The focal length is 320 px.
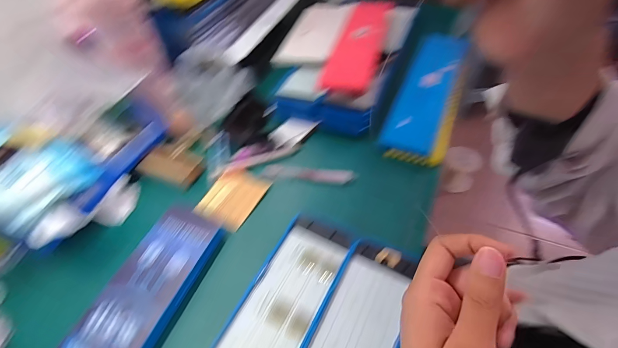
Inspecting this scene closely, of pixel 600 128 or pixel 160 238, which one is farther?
pixel 160 238

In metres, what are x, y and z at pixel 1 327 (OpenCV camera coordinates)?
(-0.352, 0.175, 0.363)

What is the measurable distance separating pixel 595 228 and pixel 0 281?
70.4 cm

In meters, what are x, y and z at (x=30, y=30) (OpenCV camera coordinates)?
(-0.404, -0.207, 0.460)

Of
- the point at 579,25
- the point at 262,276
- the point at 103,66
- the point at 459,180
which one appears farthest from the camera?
the point at 459,180

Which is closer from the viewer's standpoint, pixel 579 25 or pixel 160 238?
pixel 579 25

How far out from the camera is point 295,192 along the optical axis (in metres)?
0.481

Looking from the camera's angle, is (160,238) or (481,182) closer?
(160,238)

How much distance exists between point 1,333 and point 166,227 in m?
0.204

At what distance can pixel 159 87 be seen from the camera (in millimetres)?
557

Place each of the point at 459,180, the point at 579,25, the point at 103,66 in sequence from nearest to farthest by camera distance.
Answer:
the point at 579,25 < the point at 103,66 < the point at 459,180

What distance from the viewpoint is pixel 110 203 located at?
464mm

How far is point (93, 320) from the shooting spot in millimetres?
349

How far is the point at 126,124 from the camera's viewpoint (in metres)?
0.510

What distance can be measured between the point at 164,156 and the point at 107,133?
8.9 cm

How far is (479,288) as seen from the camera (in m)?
0.179

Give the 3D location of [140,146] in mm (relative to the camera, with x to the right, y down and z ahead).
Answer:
(-272, -44, 513)

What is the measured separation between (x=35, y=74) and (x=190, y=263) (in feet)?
1.200

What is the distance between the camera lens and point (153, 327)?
352 mm

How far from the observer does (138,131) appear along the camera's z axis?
518 millimetres

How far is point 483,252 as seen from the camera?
0.183 meters

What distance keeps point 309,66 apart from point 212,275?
1.344ft

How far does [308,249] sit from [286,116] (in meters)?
0.259
